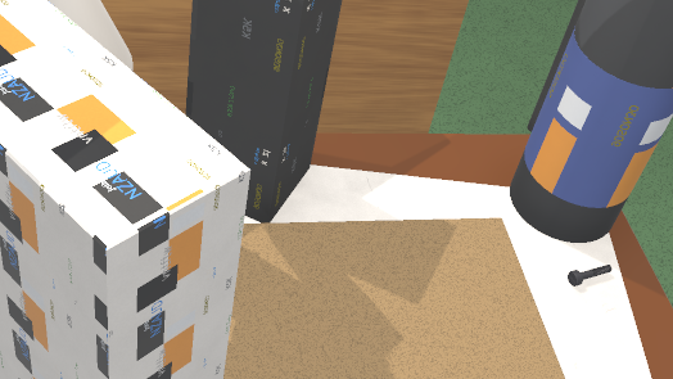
Q1. Is point column 646, row 176 nearer the camera than the bolt seen at column 581, row 276, or is it the reverse?
A1. bolt seen at column 581, row 276

Q2. Is the box seen at column 265, row 49 nearer the camera than point column 67, row 154, or is it the reverse?
A2. point column 67, row 154

Q3. Is point column 317, row 158 nearer the camera than point column 423, row 305, or is it the reverse?
A3. point column 423, row 305

Q4. Is point column 371, row 23 nearer the camera than point column 665, row 315, or is it the reverse?
A4. point column 665, row 315

Q5. Estimate the distance that separates the bolt seen at column 581, row 276 and point column 371, row 23. In m, please. Round it. Number only.
A5. 0.53

Q6. For this image, determine the depth of point column 306, row 95. In m, please. Round it. Number only.
A6. 0.62

Q7. If you measured straight from point column 665, row 315 to the box seen at column 265, row 49 with a ruler, what would you get (m)? Round it. Number only.
A7. 0.35

